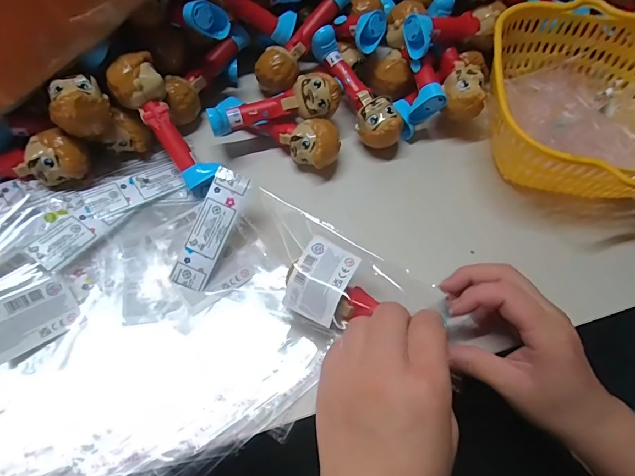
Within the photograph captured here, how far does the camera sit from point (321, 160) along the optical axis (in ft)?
1.147

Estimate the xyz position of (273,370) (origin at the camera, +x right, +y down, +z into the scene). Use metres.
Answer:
(-0.034, 0.100, 0.295)

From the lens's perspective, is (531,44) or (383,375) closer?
(383,375)

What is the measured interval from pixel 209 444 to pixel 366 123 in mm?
291

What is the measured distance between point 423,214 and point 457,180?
0.048 m

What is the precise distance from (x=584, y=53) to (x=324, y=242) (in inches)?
13.90

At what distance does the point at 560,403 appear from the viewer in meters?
0.248

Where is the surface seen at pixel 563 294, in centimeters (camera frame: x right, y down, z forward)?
(23.5, 5.4, 37.1)

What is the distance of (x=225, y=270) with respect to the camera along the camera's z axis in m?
0.327

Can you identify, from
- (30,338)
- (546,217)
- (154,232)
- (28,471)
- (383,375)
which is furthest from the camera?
(546,217)

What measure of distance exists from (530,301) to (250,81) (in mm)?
344

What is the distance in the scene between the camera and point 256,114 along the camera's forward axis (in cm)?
34.9

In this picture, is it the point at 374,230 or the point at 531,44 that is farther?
the point at 531,44

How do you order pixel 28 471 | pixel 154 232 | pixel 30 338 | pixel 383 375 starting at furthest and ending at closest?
pixel 154 232
pixel 30 338
pixel 28 471
pixel 383 375

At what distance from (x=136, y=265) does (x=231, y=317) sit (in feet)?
0.294

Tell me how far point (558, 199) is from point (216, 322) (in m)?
0.335

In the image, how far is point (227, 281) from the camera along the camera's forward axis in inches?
12.67

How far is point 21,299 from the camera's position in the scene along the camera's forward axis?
0.275 metres

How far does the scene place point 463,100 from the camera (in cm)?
35.7

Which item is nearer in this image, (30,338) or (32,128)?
(30,338)

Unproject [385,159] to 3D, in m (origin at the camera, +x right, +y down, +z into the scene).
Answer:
(0.068, -0.079, 0.390)

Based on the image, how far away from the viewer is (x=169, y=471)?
0.257 metres

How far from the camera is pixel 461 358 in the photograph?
0.270 meters
